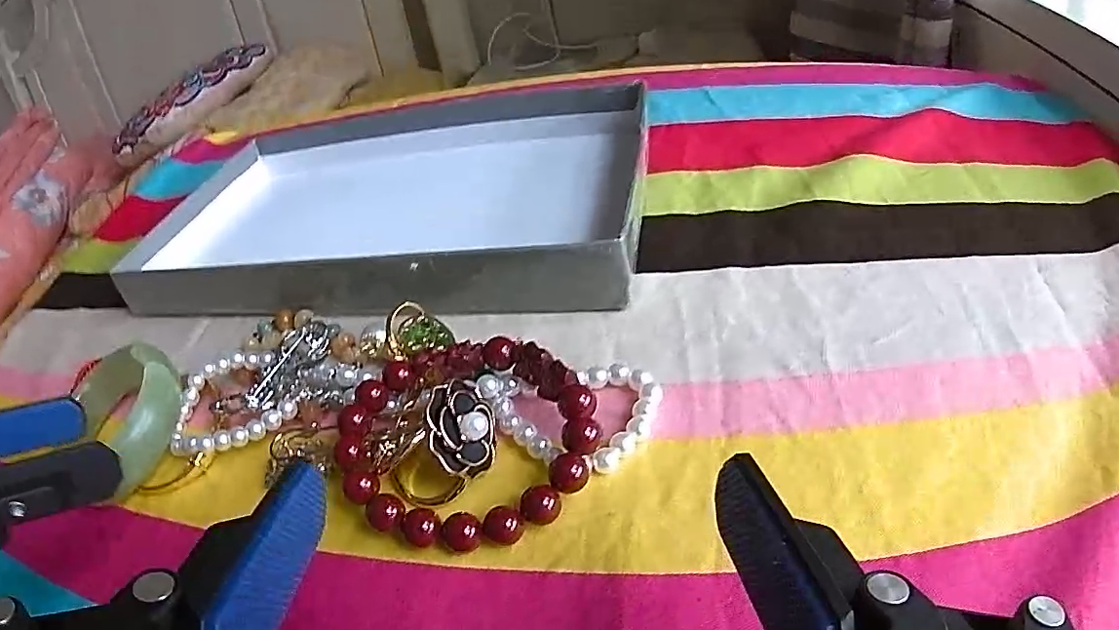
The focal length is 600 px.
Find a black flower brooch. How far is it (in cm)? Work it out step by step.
Pixel: (458, 422)
Endpoints: (460, 380), (460, 476)
Size in the image = 476 - 380 = 96 px
True size: about 2.8 cm
Distance = focal length * true size / size in the image = 600 * 2.8 / 96 = 17.5 cm
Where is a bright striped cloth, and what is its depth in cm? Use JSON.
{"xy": [918, 290], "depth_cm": 19.9}
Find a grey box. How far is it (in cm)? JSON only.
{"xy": [496, 202], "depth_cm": 30.9}
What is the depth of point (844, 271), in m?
0.217
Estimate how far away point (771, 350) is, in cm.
19.5
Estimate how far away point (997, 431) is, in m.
0.144
